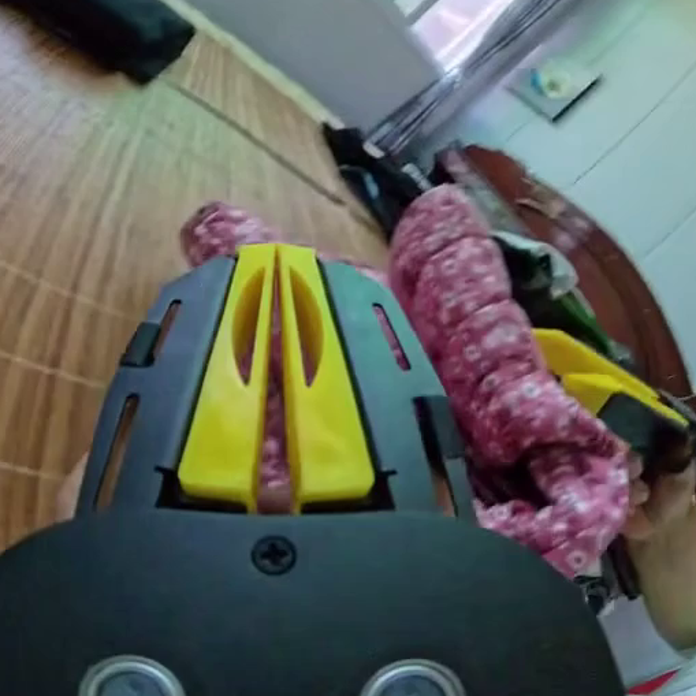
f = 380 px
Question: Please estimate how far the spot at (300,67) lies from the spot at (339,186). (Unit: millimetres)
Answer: about 1497 mm

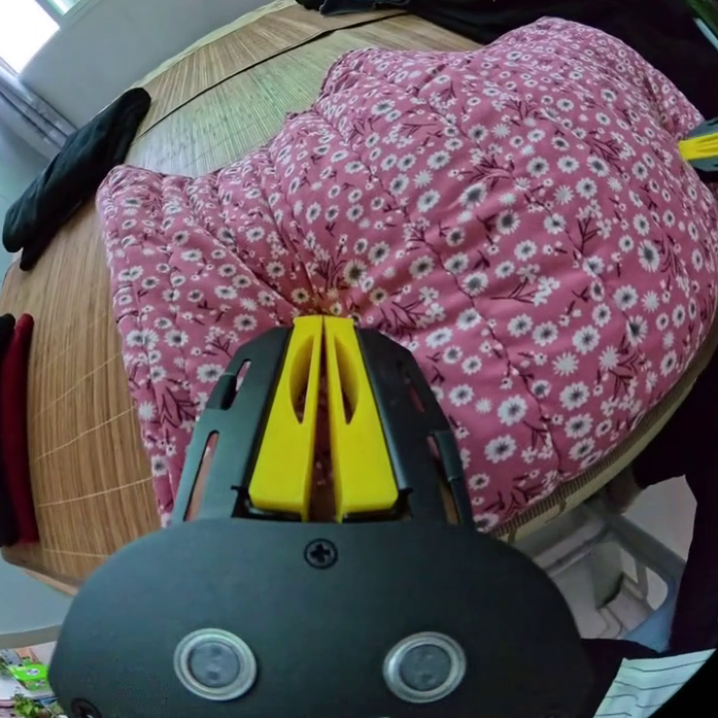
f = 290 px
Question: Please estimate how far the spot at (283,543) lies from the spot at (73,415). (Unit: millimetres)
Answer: about 387 mm

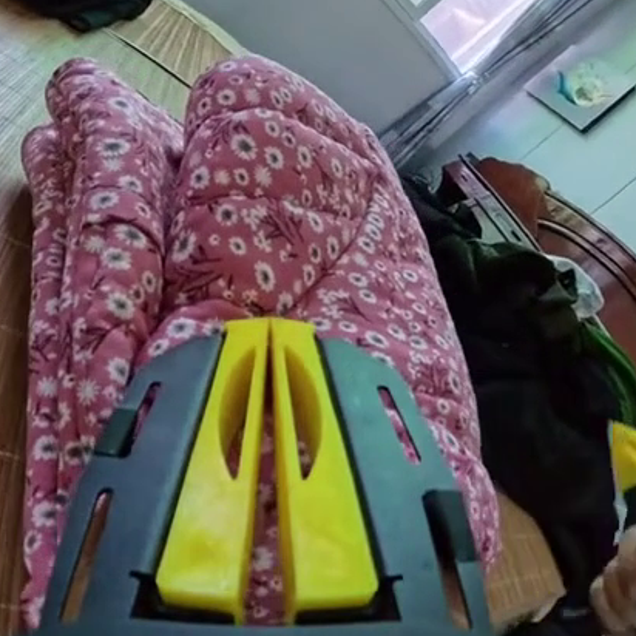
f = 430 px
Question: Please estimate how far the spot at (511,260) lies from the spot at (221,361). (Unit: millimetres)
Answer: about 898 mm

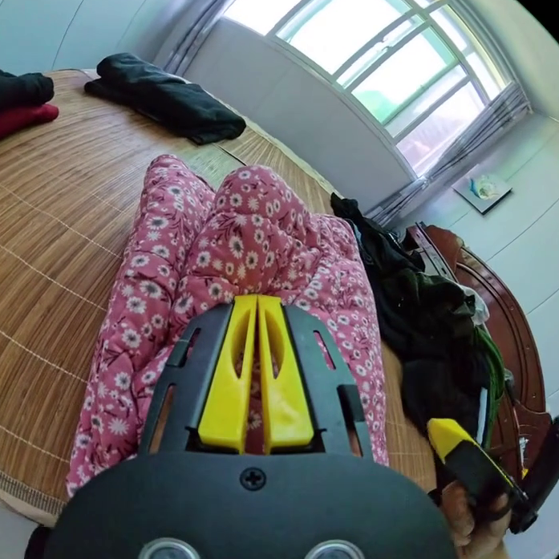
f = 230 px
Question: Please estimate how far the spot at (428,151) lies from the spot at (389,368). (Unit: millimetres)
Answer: about 2575 mm

